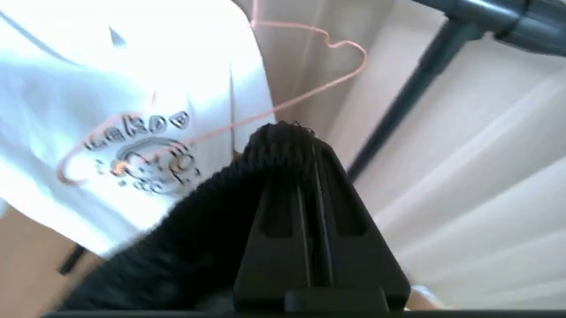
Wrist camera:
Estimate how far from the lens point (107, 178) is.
Close to 0.564 metres.
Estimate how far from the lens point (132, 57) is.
Close to 0.389 metres.
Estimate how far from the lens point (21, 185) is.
Close to 0.427 metres.
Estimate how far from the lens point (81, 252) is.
Close to 1.096 metres.
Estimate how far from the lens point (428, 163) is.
Close to 0.602 metres.
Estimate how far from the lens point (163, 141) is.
Close to 0.529 metres.
